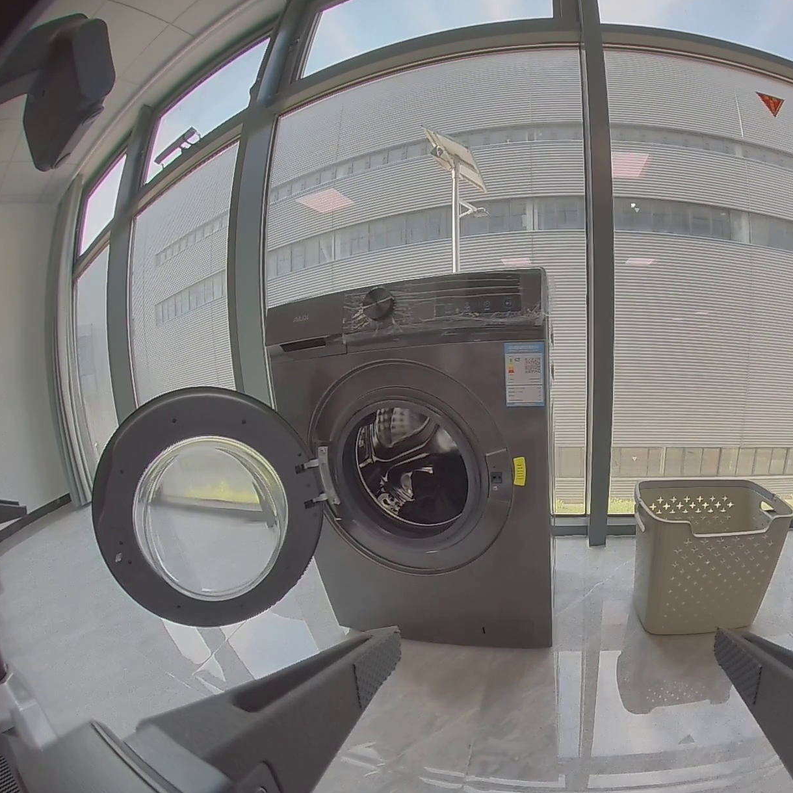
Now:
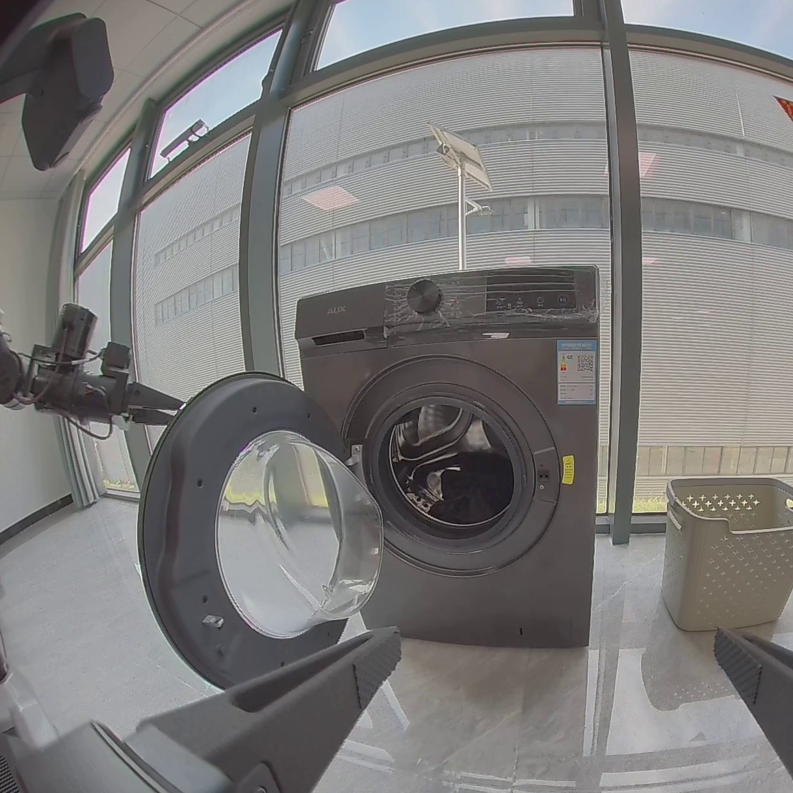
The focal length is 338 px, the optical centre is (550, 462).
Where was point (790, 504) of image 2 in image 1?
[765, 506]
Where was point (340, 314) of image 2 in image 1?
[305, 322]
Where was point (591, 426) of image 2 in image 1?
[546, 428]
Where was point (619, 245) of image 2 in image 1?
[592, 246]
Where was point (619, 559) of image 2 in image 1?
[594, 561]
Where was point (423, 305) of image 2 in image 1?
[377, 312]
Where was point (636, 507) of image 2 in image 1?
[614, 509]
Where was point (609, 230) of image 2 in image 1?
[584, 231]
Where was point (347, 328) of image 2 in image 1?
[310, 335]
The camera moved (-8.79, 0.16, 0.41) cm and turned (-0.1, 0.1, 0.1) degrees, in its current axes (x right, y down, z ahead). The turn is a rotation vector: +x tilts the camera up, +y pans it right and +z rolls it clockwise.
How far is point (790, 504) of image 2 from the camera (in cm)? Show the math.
Match in image 1: (765, 506)
Lens distortion: too large to triangulate
Depth by eye ≈ 85.2 cm
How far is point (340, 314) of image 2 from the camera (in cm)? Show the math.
Match in image 1: (305, 322)
Lens distortion: too large to triangulate
Depth by eye ≈ 52.9 cm
